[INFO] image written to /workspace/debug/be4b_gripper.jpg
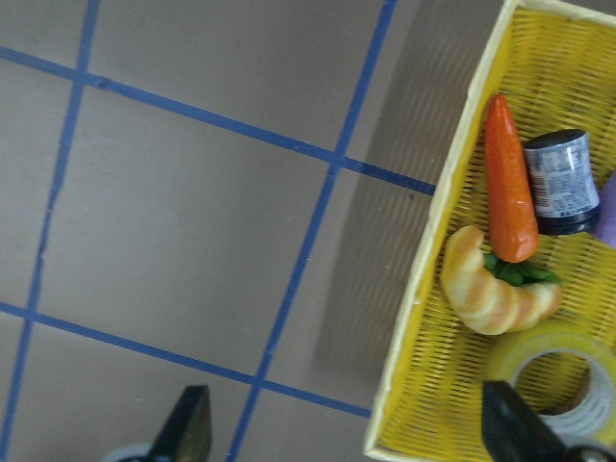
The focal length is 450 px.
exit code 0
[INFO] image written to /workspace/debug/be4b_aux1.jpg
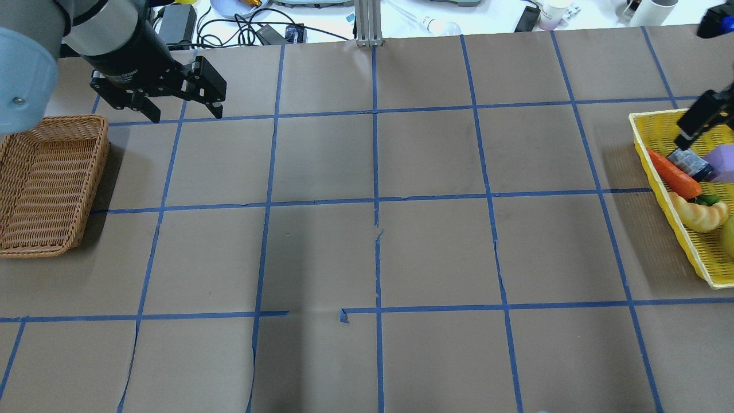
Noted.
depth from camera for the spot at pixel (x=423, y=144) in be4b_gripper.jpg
About 39.9 centimeters from the camera.
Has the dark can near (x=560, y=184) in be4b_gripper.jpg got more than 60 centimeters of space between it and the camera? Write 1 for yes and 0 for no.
0
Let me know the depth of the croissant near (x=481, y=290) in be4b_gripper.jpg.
Depth: 38.6 centimeters.
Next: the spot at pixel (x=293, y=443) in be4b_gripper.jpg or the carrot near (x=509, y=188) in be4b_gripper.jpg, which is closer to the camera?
Should be the carrot near (x=509, y=188) in be4b_gripper.jpg.
